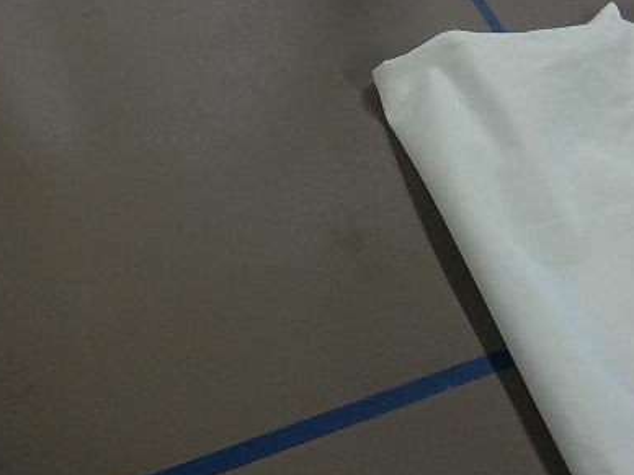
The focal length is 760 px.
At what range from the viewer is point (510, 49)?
53.2cm

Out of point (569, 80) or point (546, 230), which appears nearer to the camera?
point (546, 230)

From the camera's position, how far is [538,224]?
18.36 inches

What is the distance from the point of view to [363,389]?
0.394m

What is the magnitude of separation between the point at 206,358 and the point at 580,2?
397 millimetres

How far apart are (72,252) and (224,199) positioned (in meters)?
0.089

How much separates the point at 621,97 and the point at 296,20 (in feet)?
0.749

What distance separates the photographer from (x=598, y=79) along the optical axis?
54.0cm

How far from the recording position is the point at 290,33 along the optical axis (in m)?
0.496

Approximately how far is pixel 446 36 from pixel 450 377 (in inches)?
8.90

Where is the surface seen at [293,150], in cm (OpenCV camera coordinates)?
(-1.4, -5.2, 45.1)

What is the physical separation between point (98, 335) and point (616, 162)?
340 mm

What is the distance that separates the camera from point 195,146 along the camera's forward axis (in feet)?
1.434

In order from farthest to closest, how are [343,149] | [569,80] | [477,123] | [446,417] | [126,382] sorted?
[569,80] > [477,123] > [343,149] > [446,417] > [126,382]

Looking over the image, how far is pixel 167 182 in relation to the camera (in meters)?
0.422

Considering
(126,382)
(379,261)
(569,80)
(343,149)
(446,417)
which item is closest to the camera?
(126,382)

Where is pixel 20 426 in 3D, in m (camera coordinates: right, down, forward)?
(-0.136, 0.087, 0.344)

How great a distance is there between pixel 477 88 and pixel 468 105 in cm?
1.5

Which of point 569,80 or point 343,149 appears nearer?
point 343,149

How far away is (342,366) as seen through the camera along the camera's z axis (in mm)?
396

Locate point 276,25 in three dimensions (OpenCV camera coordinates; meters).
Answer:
(-0.026, -0.141, 0.497)

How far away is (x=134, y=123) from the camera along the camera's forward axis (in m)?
0.434

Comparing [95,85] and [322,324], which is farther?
[95,85]
